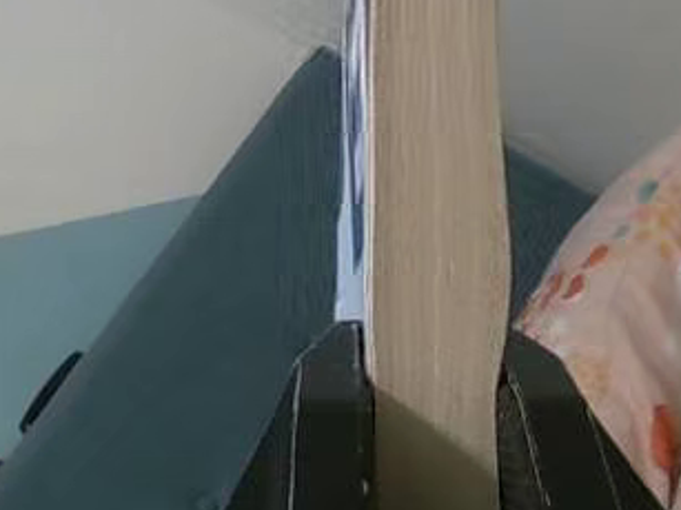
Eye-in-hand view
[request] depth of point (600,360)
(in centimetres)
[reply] 72.3 cm
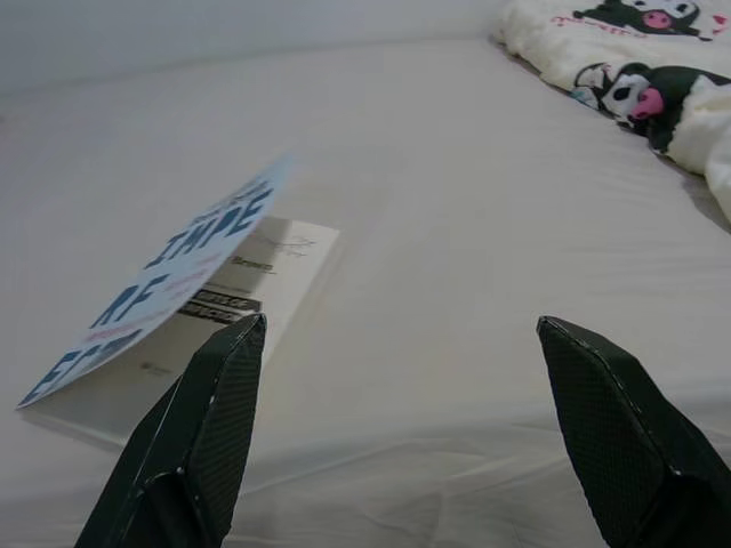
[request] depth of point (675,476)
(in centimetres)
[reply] 6.4 cm
